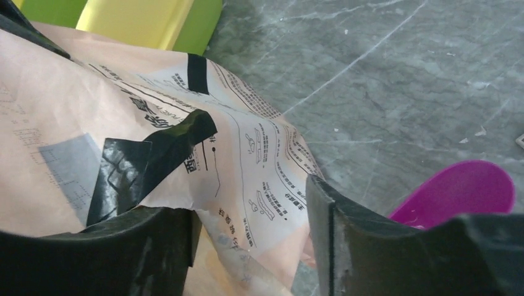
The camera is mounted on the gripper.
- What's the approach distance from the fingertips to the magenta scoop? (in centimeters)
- Close to 2.6 cm.
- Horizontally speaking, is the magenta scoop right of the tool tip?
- Yes
